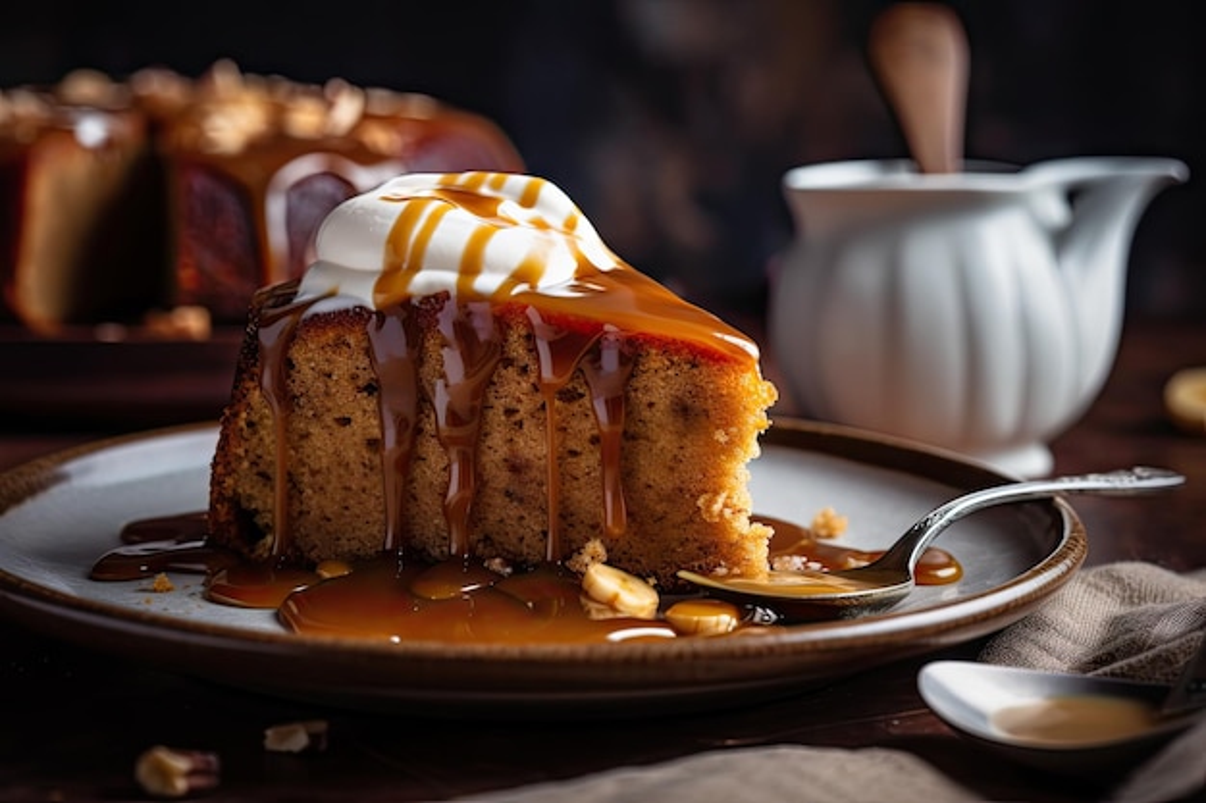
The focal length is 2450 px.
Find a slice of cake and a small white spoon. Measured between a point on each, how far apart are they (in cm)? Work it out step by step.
Slice of cake: at (488, 395), depth ≈ 47.8 cm
Small white spoon: at (1056, 715), depth ≈ 40.7 cm
Difference across the image ≈ 11.1 cm
Depth difference = 47.8 − 40.7 = 7.1 cm
Distance = √(difference across the image² + depth difference²) = √(11.1² + 7.1²) = 13.2 cm
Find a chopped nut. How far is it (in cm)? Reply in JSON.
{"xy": [176, 771], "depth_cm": 39.2}
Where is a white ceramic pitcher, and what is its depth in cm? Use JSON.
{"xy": [958, 297], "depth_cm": 61.5}
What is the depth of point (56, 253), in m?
0.767
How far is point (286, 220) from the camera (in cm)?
74.3
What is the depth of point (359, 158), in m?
0.748
